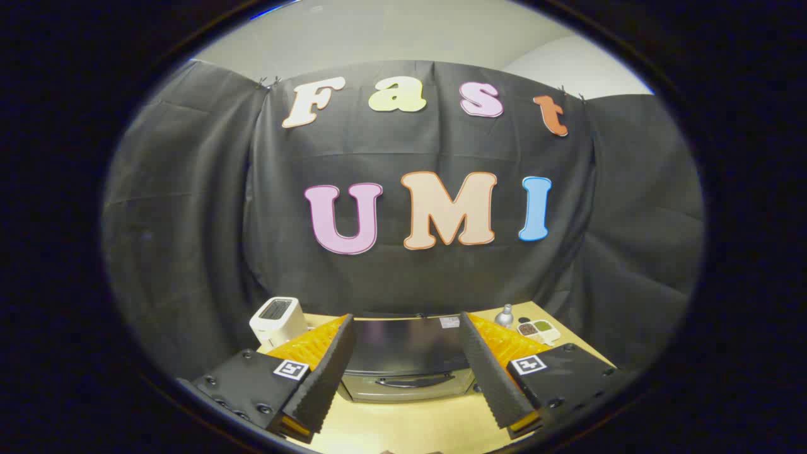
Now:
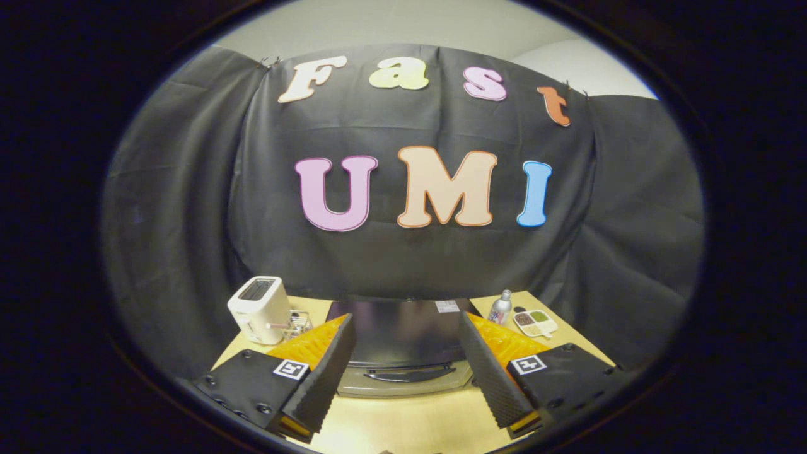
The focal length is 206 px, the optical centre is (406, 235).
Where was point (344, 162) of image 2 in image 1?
[351, 190]
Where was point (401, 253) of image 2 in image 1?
[410, 272]
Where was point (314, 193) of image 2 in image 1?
[324, 219]
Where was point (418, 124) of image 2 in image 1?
[419, 148]
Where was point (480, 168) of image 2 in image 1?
[480, 189]
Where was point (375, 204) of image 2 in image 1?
[382, 228]
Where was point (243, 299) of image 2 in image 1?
[263, 318]
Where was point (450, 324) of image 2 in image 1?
[453, 339]
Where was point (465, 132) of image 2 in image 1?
[464, 153]
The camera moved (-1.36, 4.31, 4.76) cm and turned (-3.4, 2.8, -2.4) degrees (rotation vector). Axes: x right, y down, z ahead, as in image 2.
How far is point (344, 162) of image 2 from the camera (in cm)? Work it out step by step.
Match in image 1: (351, 190)
Lens distortion: too large to triangulate
Depth ~ 64.9 cm
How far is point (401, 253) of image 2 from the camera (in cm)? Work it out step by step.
Match in image 1: (410, 272)
Lens distortion: small
With the camera's turn undone = (410, 272) rotated by (3.4, -2.8, 2.4) degrees = (399, 259)
Parallax in y = 259 - 253 = 6 px, too small to triangulate
Depth ~ 74.7 cm
